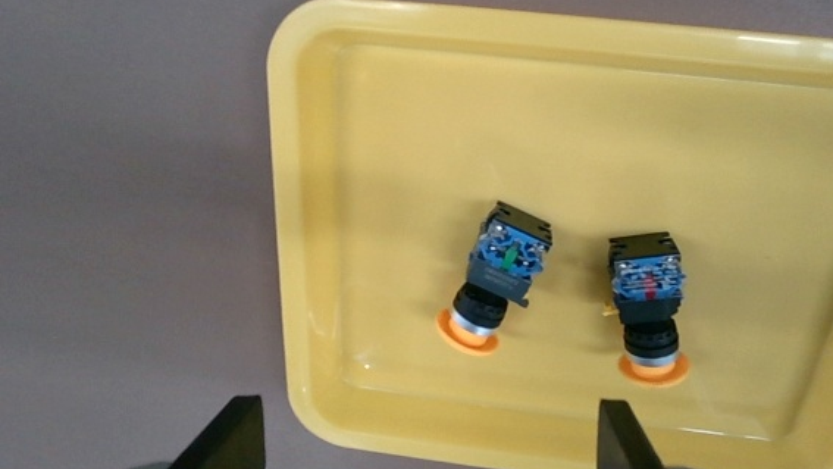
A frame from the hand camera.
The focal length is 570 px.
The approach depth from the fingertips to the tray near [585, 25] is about 4 inches.
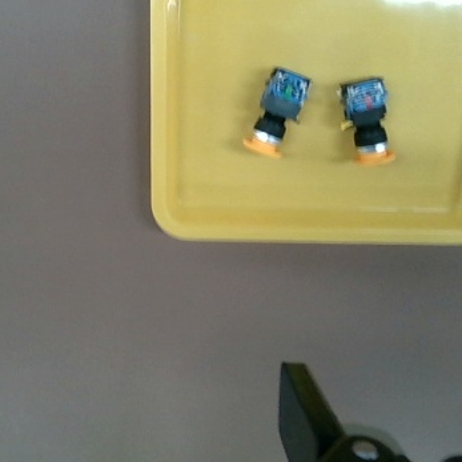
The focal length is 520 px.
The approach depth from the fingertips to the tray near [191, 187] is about 14 inches.
